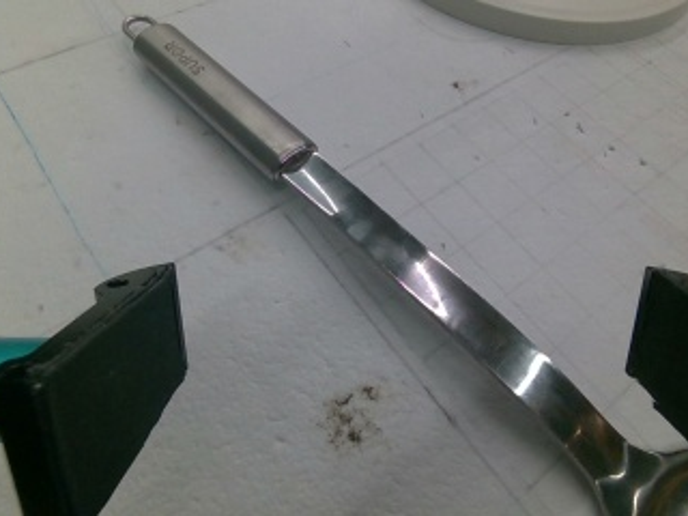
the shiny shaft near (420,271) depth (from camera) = 160 millimetres
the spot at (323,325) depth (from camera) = 156 millimetres
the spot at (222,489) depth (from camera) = 132 millimetres
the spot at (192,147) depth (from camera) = 191 millimetres
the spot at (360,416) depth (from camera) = 143 millimetres
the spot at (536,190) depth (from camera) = 188 millimetres
